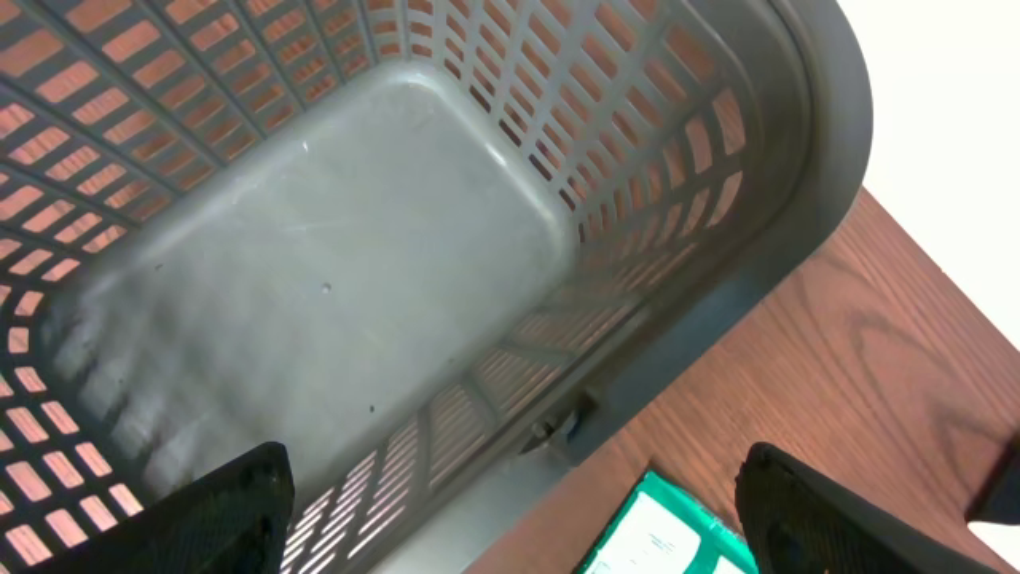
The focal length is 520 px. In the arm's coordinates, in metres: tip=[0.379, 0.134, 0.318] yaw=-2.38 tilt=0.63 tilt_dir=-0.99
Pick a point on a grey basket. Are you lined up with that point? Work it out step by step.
Grey basket: at (362, 295)
Going straight down, the gripper lands at: (458, 396)
Gap right in the image ~ -0.077 m
Gap up in the image ~ 0.077 m
Image right, in the arm's axes = (cos(yaw), sin(yaw)) = (cos(-2.38), sin(-2.38)) = (-0.724, -0.690)
Image up, in the arm's axes = (-sin(yaw), cos(yaw)) = (0.690, -0.724)
Move = gap right * image right + gap up * image up = -0.077 * (-0.724, -0.690) + 0.077 * (0.690, -0.724) = (0.109, -0.003) m
Target = tip + move = (0.379, 0.134) + (0.109, -0.003) = (0.488, 0.131) m
Distance to move = sqrt(0.109**2 + (-0.003)**2) = 0.109 m
Lined up (within 0.02 m)? 0.109 >= 0.02, so no
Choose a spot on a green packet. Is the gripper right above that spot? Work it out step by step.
Green packet: at (663, 536)
Going straight down, the gripper lands at: (458, 396)
Gap right in the image ~ 0.165 m
Gap up in the image ~ -0.109 m
Image right, in the arm's axes = (cos(yaw), sin(yaw)) = (cos(-2.38), sin(-2.38)) = (-0.724, -0.690)
Image up, in the arm's axes = (-sin(yaw), cos(yaw)) = (0.690, -0.724)
Move = gap right * image right + gap up * image up = 0.165 * (-0.724, -0.690) + (-0.109) * (0.690, -0.724) = (-0.195, -0.035) m
Target = tip + move = (0.379, 0.134) + (-0.195, -0.035) = (0.184, 0.099) m
Distance to move = sqrt((-0.195)**2 + (-0.035)**2) = 0.198 m
Lined up (within 0.02 m)? 0.198 >= 0.02, so no
